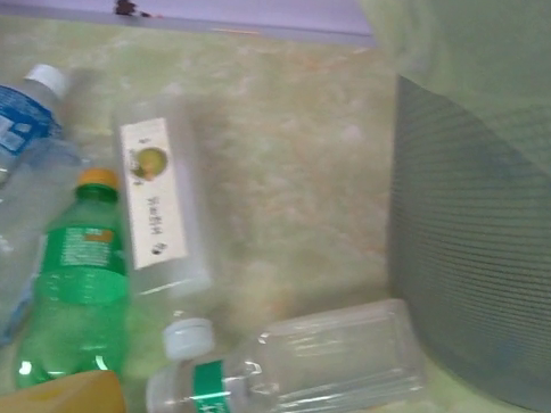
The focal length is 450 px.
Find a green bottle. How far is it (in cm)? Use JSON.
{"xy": [75, 331], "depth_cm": 26.1}
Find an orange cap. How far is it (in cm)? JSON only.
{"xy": [96, 175], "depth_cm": 33.2}
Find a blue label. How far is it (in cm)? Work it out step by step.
Pixel: (2, 115)
Edges: (0, 146), (28, 95)
Size in the image = sqrt((28 - 0)^2 + (146 - 95)^2) = 58 px
Physical size ≈ 4.7 cm
Depth = focal length * physical size / size in the image = 450 * 4.7 / 58 = 36.5 cm
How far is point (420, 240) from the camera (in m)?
0.212
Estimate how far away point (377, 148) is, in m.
0.393
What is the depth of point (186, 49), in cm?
46.1
